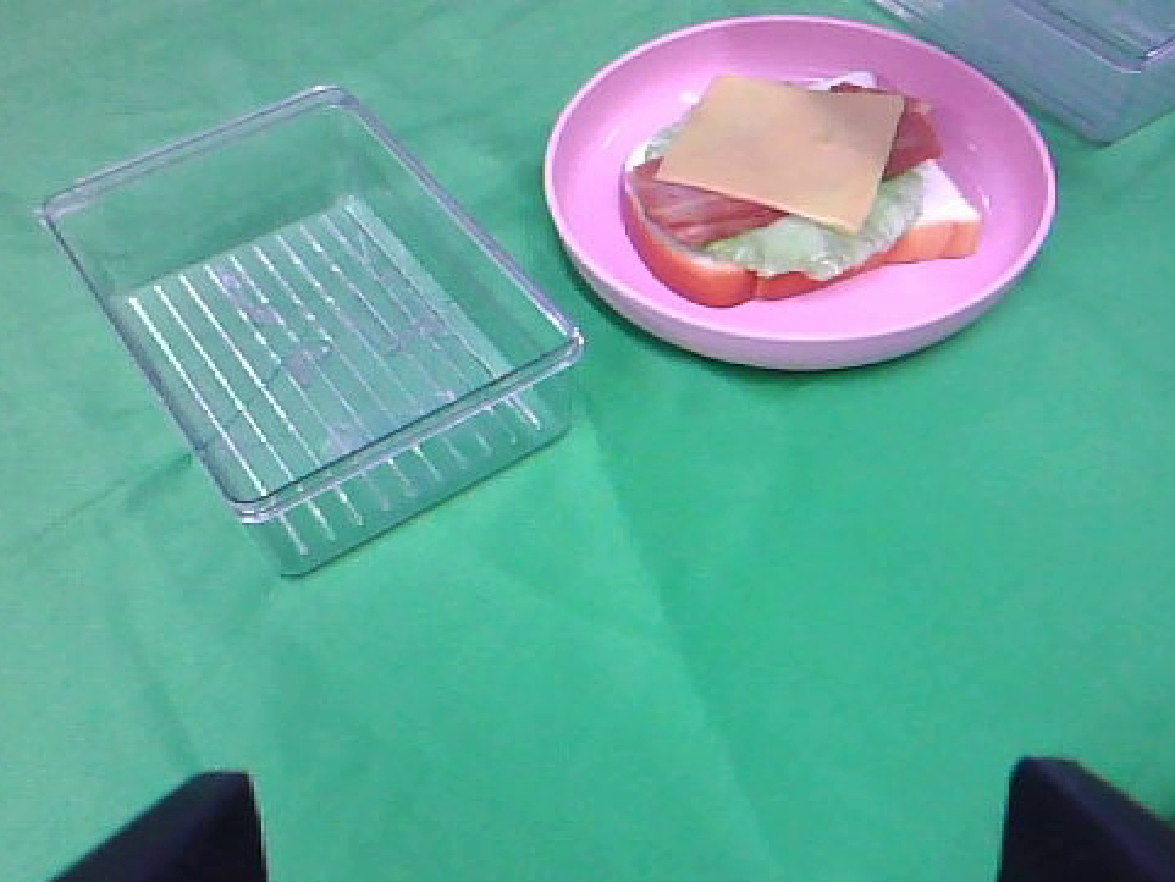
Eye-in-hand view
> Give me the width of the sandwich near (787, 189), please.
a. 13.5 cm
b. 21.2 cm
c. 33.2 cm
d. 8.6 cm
a
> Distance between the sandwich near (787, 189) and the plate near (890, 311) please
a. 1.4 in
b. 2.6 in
b
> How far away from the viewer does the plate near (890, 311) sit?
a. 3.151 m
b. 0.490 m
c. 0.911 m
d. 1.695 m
b
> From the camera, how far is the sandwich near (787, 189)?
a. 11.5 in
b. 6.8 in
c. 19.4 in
c
